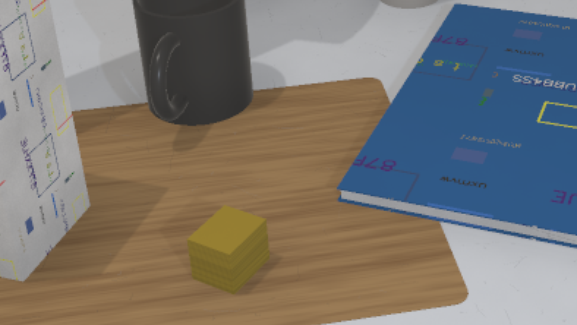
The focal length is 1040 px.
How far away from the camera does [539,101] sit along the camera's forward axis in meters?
0.64

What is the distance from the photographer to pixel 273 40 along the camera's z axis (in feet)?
2.48

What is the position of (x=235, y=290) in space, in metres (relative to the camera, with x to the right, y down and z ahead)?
(-0.027, 0.064, 0.527)

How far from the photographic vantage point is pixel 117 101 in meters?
0.69

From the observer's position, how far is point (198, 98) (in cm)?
65.3

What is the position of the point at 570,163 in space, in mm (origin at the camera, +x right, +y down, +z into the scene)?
(161, 1, 587)

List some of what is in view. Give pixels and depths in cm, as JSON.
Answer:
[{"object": "block", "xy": [229, 249], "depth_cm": 51.6}]

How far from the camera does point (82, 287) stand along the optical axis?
1.772 ft

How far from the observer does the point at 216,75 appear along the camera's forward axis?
2.122 feet

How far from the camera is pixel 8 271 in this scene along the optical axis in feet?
1.79

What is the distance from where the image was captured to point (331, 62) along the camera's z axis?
723 millimetres
